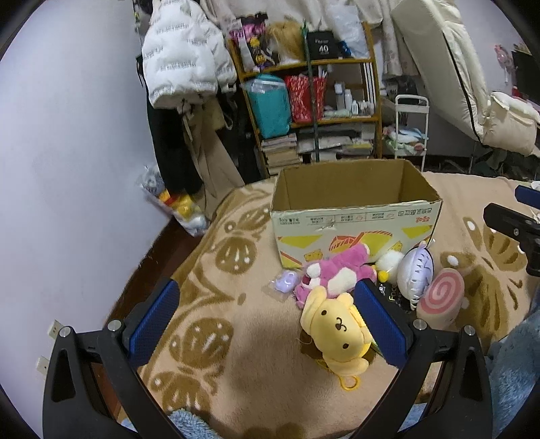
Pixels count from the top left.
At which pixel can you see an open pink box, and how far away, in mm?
The camera can't see the open pink box from here.
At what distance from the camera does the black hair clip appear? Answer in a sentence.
I can't find the black hair clip in this picture.
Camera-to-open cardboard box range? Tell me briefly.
Estimated at 246 millimetres.
